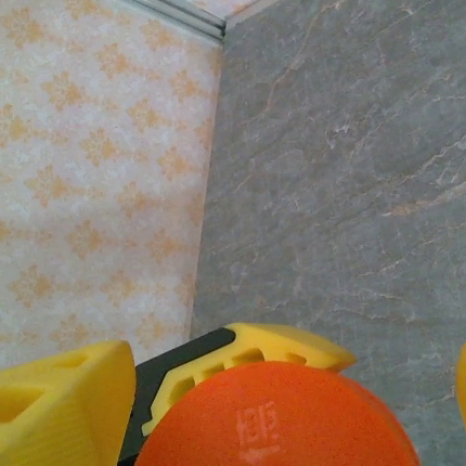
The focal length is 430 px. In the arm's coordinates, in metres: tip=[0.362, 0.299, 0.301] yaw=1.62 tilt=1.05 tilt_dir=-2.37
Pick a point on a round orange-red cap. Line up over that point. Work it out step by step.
Round orange-red cap: at (272, 412)
Spot straight below the gripper: (296, 361)
Error right in the image ≈ 0.014 m, ignoring height (the point only appears left of the landing spot because of the viewpoint)
Error up in the image ≈ -0.006 m
Image right, in the arm's axes = (cos(yaw), sin(yaw)) = (cos(1.62), sin(1.62)) = (-0.049, 0.999)
Image up, in the arm's axes = (-sin(yaw), cos(yaw)) = (-0.999, -0.049)
Move = error right * image right + error up * image up = 0.014 * (-0.049, 0.999) + (-0.006) * (-0.999, -0.049) = (0.005, 0.014) m
Goal = tip + move = (0.362, 0.299) + (0.005, 0.014) = (0.367, 0.313) m
Length of the move = sqrt(0.005^2 + 0.014^2) = 0.015 m
Already lined up (within 0.02 m)? 0.015 < 0.02, so yes
